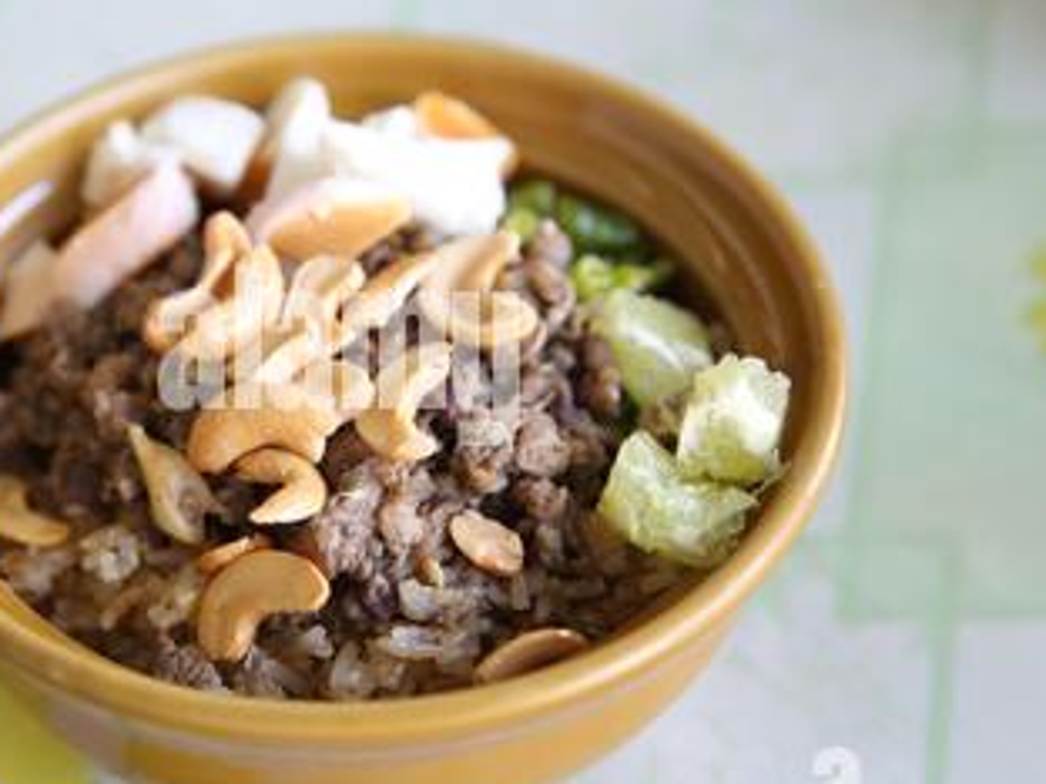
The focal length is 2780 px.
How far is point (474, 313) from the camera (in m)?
0.427
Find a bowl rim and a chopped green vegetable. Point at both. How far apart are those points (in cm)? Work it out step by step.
Bowl rim: at (330, 715), depth ~ 38.3 cm
Chopped green vegetable: at (672, 507), depth ~ 41.0 cm
Offset across the image ~ 5.7 cm
Depth offset = 41.0 - 38.3 = 2.7 cm
Straight-line distance = sqrt(offset across the image**2 + depth offset**2) = sqrt(5.7**2 + 2.7**2) = 6.3 cm
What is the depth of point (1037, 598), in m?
0.455
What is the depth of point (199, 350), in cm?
42.2
